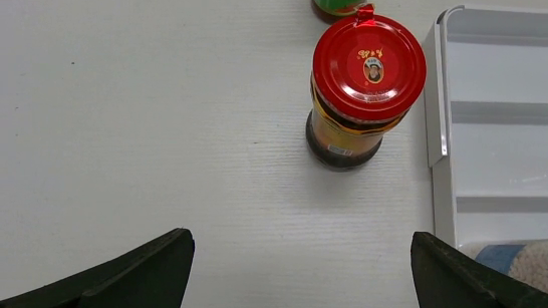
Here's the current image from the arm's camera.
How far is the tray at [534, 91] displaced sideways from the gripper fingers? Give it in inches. 8.3 right
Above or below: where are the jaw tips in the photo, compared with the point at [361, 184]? below
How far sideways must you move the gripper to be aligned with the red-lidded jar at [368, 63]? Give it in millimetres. 36 right
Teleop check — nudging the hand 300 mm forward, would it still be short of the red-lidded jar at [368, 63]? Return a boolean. false
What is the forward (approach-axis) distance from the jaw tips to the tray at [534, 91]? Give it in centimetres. 22.7
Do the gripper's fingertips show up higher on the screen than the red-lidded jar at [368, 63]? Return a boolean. false
